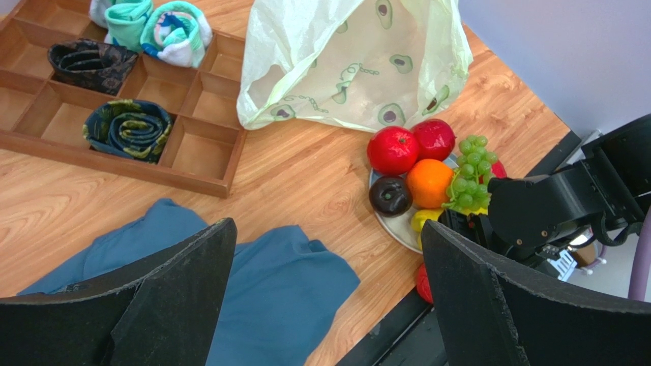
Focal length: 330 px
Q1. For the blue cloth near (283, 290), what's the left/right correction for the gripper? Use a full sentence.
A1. I need to move sideways to line up with the blue cloth near (283, 290), and the move is 2.2 inches left.

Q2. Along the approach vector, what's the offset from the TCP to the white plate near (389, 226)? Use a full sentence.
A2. The gripper's remaining advance to be level with the white plate near (389, 226) is 7.9 inches.

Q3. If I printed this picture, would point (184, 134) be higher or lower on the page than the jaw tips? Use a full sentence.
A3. In the picture, point (184, 134) appears higher than the jaw tips.

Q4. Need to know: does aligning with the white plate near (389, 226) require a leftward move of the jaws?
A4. No

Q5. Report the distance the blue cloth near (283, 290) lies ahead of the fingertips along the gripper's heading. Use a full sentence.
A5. The forward distance from the fingertips along the approach axis to the blue cloth near (283, 290) is 3.0 inches.

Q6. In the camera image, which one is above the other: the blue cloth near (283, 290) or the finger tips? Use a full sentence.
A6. In the camera image, the finger tips are above the blue cloth near (283, 290).

